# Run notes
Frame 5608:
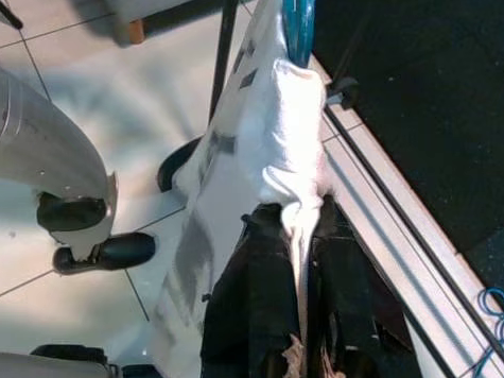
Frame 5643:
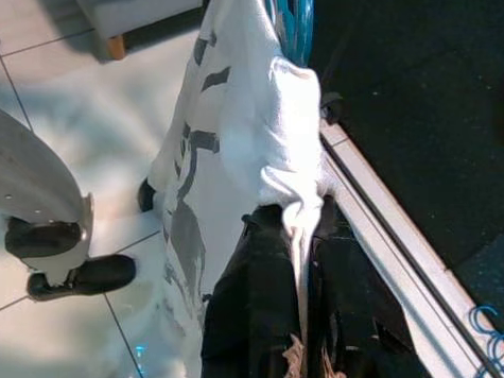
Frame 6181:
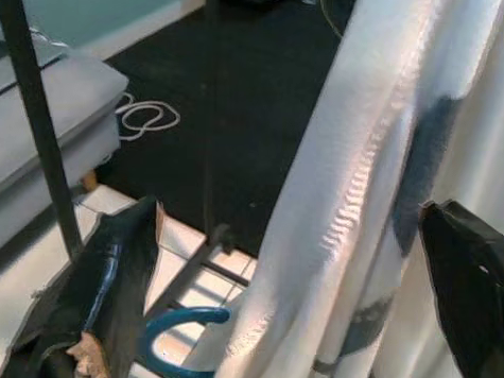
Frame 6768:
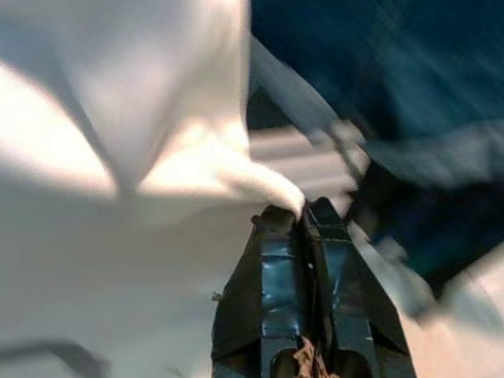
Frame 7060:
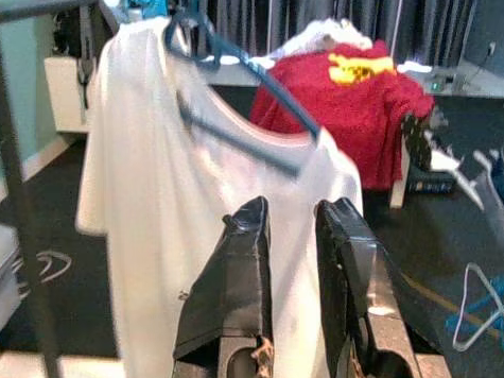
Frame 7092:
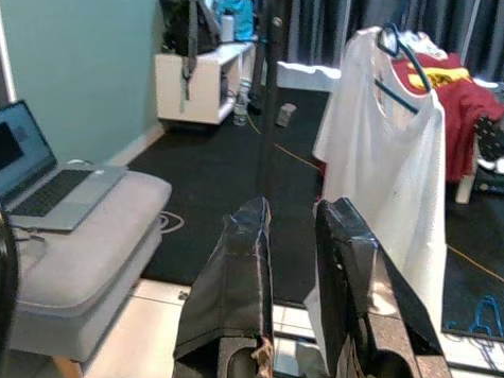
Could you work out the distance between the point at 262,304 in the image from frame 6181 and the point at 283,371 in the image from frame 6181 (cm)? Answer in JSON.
{"value_cm": 2.1}
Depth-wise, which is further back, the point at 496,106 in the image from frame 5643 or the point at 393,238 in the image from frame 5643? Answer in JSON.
{"value": "point at 496,106 in the image from frame 5643"}
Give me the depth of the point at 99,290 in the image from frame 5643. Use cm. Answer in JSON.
{"value_cm": 80.1}
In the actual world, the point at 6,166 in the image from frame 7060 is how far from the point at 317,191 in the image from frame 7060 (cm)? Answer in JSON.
{"value_cm": 29.1}
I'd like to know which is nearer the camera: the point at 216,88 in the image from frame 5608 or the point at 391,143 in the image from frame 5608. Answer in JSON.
{"value": "point at 216,88 in the image from frame 5608"}
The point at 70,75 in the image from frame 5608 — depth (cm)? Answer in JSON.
{"value_cm": 99.2}
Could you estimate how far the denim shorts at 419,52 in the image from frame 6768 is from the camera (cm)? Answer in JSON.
{"value_cm": 30.2}
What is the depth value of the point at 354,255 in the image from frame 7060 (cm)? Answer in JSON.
{"value_cm": 7.9}
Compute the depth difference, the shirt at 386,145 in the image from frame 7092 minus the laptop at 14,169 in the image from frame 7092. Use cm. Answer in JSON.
{"value_cm": -46.1}
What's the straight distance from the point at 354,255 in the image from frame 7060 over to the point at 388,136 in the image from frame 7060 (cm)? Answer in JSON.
{"value_cm": 140.1}
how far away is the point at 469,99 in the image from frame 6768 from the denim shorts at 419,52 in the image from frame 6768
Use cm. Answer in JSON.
{"value_cm": 5.0}
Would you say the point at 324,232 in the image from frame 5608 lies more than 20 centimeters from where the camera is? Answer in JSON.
{"value": false}
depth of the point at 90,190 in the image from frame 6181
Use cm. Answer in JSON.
{"value_cm": 109.4}
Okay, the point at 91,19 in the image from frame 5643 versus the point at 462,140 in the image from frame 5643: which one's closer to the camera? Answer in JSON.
{"value": "point at 91,19 in the image from frame 5643"}
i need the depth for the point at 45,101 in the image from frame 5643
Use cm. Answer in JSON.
{"value_cm": 95.1}
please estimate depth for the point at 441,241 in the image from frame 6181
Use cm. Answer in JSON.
{"value_cm": 9.4}
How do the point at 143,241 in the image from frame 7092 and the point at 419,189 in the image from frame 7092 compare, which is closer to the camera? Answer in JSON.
{"value": "point at 419,189 in the image from frame 7092"}
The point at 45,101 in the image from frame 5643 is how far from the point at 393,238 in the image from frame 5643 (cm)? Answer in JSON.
{"value_cm": 80.3}
